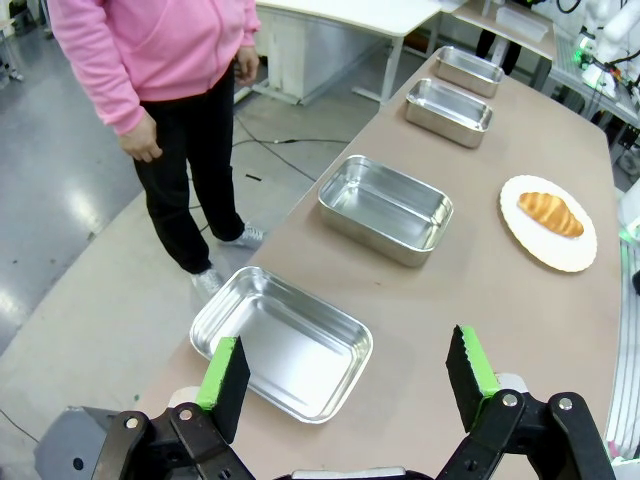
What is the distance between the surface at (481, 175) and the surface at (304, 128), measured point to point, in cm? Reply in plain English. Looks like 163.7 centimeters.
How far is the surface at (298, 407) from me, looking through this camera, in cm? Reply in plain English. 39.6 centimeters from the camera.
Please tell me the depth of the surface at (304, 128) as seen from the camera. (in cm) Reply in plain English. Around 209.5 centimeters.
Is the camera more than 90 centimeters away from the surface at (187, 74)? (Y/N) N
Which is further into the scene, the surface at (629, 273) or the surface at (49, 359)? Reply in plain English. The farther one is the surface at (49, 359).
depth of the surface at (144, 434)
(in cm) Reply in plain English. It's about 8.0 centimeters away.
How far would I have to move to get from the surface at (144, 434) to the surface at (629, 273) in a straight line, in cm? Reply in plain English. About 107.8 centimeters.
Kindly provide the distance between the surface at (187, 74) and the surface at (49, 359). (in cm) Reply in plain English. Looks like 126.1 centimeters.
